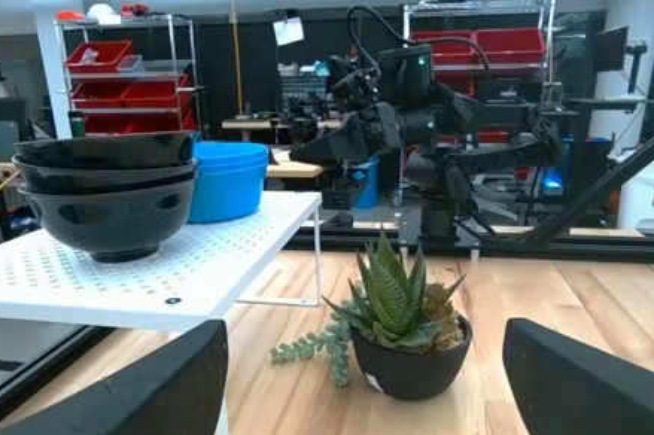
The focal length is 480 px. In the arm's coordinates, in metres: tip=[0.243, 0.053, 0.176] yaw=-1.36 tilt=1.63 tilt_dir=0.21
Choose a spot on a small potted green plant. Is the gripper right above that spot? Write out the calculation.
Small potted green plant: at (407, 331)
Going straight down, the gripper lands: below the picture
Gap right in the picture ≈ 0.050 m
Gap up in the picture ≈ 0.247 m
Picture right, in the arm's axes = (cos(yaw), sin(yaw)) = (cos(-1.36), sin(-1.36)) = (0.209, -0.978)
Picture up, in the arm's axes = (-sin(yaw), cos(yaw)) = (0.978, 0.209)
Move = gap right × picture right + gap up × picture up = 0.050 × (0.209, -0.978) + 0.247 × (0.978, 0.209) = (0.252, 0.003) m
Target = tip + move = (0.243, 0.053) + (0.252, 0.003) = (0.495, 0.056) m
Length of the move = √(0.252² + 0.003²) = 0.252 m
Lined up (within 0.02 m)? 0.252 ≥ 0.02, so no
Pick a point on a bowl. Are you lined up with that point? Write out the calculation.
Bowl: at (112, 225)
Going straight down, the gripper lands: below the picture
Gap right in the picture ≈ -0.148 m
Gap up in the picture ≈ 0.198 m
Picture right, in the arm's axes = (cos(yaw), sin(yaw)) = (cos(-1.36), sin(-1.36)) = (0.209, -0.978)
Picture up, in the arm's axes = (-sin(yaw), cos(yaw)) = (0.978, 0.209)
Move = gap right × picture right + gap up × picture up = -0.148 × (0.209, -0.978) + 0.198 × (0.978, 0.209) = (0.163, 0.186) m
Target = tip + move = (0.243, 0.053) + (0.163, 0.186) = (0.406, 0.239) m
Length of the move = √(0.163² + 0.186²) = 0.247 m
Lined up (within 0.02 m)? 0.247 ≥ 0.02, so no
